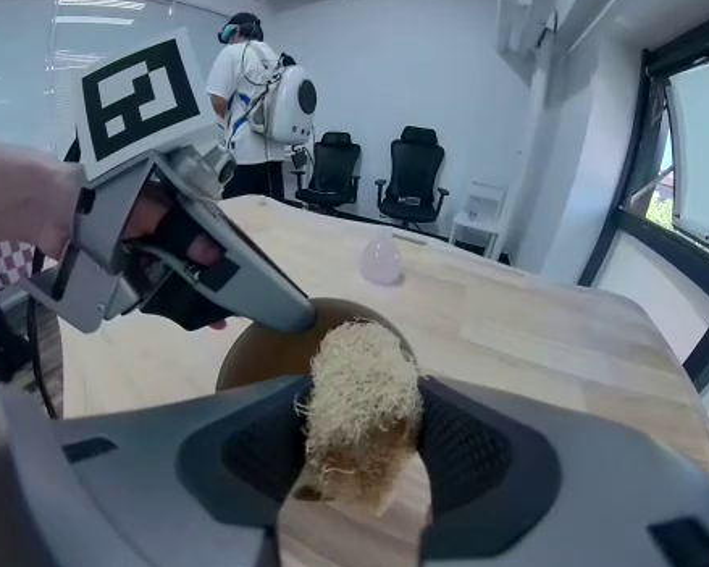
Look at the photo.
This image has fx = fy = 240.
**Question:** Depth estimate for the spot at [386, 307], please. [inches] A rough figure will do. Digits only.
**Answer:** 15

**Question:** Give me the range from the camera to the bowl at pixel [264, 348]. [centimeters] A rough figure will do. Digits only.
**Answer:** 15

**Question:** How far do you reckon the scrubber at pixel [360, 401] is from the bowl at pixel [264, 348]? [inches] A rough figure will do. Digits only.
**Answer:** 4

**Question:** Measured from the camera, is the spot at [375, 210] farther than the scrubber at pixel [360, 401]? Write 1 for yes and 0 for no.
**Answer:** 1

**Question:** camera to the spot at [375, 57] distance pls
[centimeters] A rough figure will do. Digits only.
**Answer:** 182

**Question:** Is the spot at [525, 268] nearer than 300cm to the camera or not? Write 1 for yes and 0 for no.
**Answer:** 1

